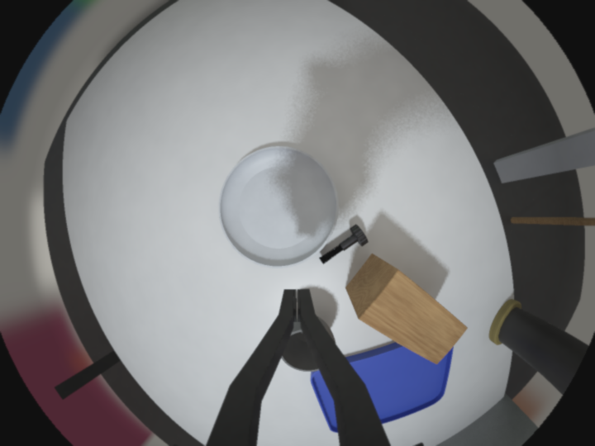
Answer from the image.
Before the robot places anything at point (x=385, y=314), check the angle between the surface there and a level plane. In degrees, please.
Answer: 0
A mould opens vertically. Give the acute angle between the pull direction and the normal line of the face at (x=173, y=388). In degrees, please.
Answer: 0
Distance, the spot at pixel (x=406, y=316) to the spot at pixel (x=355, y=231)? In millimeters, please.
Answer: 98
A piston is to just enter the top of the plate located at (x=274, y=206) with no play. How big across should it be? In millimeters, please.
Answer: 128
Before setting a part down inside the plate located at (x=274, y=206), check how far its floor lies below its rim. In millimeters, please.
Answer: 15
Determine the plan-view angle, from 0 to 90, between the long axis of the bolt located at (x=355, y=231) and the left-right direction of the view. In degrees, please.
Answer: 34
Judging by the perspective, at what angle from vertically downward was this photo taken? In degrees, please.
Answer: 5
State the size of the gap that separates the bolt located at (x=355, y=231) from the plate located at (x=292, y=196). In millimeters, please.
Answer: 6
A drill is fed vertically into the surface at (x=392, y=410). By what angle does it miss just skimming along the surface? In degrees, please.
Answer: 89
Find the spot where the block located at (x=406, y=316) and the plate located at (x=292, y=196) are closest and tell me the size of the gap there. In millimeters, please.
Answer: 52
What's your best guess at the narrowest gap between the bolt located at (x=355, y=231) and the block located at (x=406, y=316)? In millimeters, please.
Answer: 16
